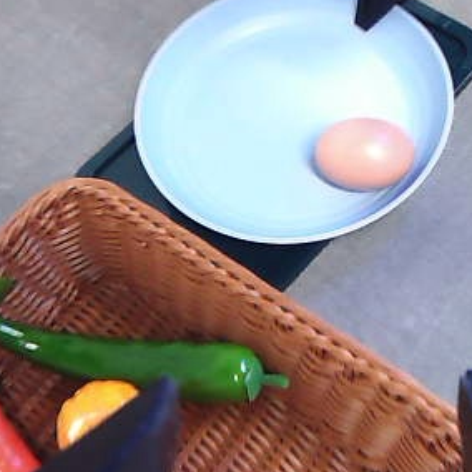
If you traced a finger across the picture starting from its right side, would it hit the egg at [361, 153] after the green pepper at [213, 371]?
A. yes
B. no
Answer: B.
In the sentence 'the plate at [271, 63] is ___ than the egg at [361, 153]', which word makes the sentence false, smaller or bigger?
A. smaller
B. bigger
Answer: A.
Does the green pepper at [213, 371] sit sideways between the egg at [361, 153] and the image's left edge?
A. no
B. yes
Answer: B.
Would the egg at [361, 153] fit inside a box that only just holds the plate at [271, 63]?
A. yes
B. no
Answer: A.
